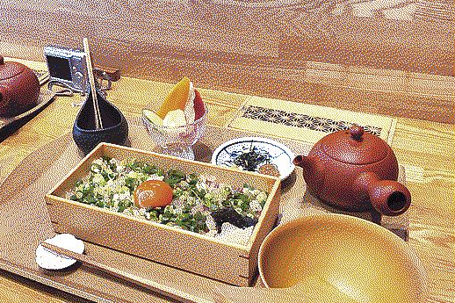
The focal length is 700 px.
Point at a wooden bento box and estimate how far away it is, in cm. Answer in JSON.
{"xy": [164, 234], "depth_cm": 64.4}
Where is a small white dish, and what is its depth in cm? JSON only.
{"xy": [259, 143], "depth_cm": 81.0}
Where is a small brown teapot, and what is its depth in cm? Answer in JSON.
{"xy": [355, 173], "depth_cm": 66.8}
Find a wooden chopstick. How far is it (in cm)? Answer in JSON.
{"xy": [161, 289], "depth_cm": 61.4}
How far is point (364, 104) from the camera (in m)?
0.936
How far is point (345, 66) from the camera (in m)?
0.925
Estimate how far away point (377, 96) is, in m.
0.921
